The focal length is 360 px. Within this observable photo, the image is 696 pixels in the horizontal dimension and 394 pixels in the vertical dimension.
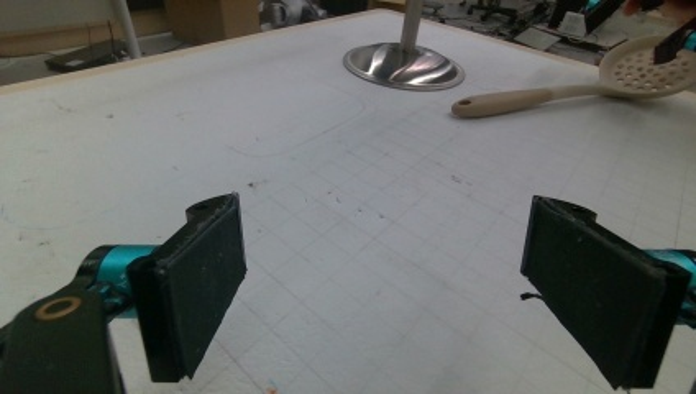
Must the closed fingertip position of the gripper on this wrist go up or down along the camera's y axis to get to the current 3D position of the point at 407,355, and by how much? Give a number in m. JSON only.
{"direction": "down", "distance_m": 0.063}

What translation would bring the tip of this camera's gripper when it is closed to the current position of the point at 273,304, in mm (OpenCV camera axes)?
(-46, 45, 58)

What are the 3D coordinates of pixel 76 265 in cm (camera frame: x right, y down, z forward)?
(-13.8, 3.5, 18.0)

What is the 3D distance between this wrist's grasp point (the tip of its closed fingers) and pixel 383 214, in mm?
114

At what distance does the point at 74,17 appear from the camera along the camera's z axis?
1.534 m

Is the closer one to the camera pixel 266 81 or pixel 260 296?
pixel 260 296

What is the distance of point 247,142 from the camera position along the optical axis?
10.99 inches

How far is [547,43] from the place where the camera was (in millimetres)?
2728

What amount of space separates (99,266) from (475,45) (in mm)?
573

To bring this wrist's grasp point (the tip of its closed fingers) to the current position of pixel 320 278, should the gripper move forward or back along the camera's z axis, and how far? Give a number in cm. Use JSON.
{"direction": "forward", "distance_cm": 7.2}

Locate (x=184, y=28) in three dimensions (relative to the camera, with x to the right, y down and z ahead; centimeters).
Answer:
(-101.1, -103.4, 218.0)

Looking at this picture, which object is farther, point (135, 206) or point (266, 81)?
point (266, 81)

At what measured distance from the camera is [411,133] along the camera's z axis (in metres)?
0.310

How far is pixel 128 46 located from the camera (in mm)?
1714

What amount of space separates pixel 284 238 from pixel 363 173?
0.083 meters

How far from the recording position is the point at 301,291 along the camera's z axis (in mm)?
178

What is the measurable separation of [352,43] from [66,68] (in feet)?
6.440

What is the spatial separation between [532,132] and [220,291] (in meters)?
0.329

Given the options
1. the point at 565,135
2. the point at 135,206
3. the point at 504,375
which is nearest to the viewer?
the point at 504,375

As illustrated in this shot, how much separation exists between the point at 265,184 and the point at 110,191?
96 mm

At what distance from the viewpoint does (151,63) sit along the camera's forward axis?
0.386 m

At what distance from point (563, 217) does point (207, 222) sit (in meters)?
0.083

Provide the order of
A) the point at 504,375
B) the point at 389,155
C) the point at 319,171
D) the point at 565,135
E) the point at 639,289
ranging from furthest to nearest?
the point at 565,135 → the point at 389,155 → the point at 319,171 → the point at 504,375 → the point at 639,289

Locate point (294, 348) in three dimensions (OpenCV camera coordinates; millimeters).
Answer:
(-24, 67, 156)

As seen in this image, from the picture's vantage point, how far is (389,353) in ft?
0.516

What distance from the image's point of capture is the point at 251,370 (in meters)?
0.147
